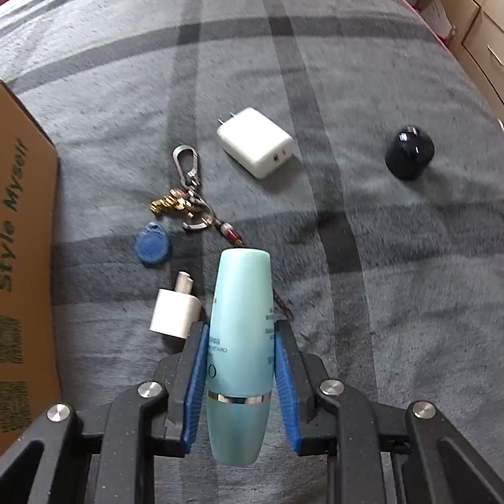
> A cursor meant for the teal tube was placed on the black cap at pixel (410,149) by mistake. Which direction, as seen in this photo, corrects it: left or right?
left
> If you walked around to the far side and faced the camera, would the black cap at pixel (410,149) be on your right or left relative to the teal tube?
left
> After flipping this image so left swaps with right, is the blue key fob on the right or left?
right
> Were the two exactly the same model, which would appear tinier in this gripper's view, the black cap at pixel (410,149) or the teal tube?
the black cap
